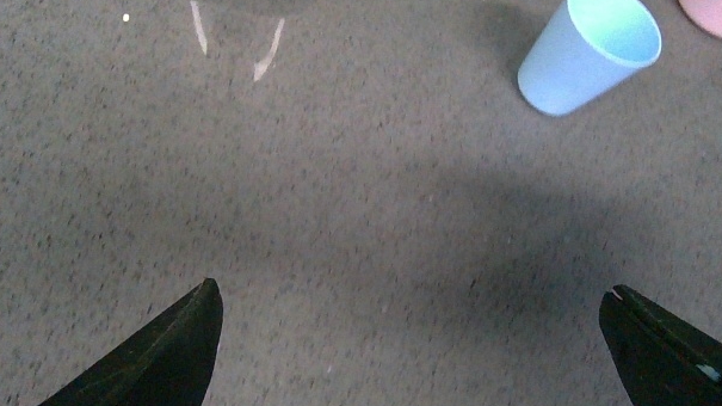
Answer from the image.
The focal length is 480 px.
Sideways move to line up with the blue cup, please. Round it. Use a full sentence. The TCP must translate sideways to align with the blue cup, by 19 cm right.
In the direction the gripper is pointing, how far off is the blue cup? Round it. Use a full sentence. In the pointing direction, the distance still to close between the jaws and the blue cup is 30 cm.
